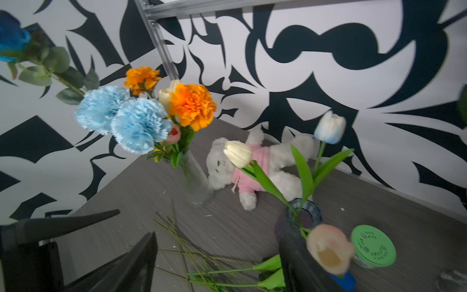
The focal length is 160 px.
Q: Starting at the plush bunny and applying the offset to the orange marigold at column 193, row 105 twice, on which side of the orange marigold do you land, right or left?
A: Left
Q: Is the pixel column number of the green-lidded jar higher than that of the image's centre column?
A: Yes
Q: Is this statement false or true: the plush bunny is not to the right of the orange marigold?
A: False
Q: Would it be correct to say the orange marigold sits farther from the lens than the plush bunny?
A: No
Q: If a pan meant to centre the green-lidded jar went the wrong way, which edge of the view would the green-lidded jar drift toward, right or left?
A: Right
